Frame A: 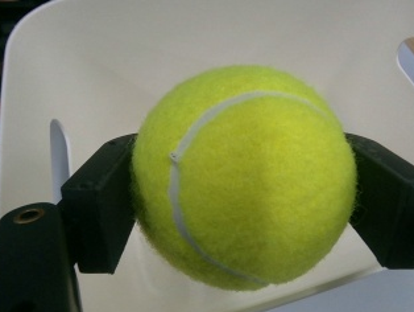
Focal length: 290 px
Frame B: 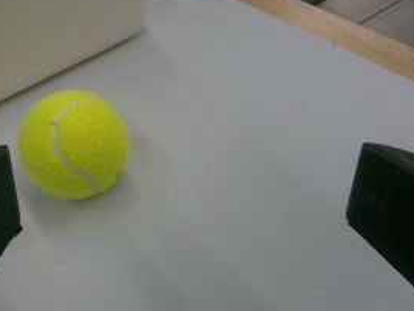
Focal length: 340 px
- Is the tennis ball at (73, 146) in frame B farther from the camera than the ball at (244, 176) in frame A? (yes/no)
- Yes.
